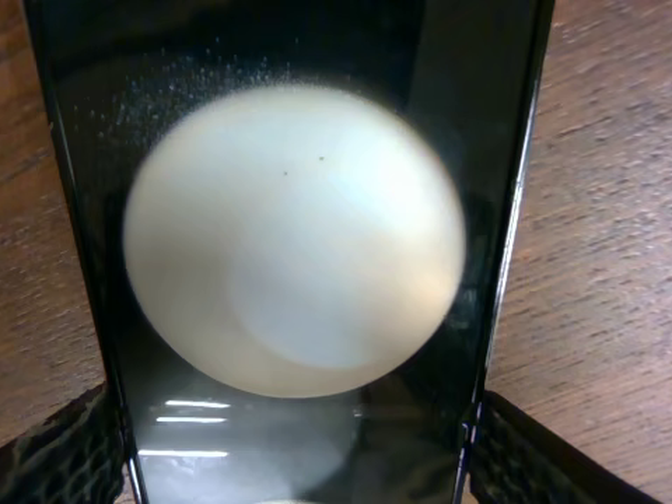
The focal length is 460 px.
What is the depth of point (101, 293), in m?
0.08
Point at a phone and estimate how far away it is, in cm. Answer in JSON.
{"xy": [142, 58], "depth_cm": 6.4}
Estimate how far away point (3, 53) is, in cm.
7.2
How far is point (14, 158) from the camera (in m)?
0.08
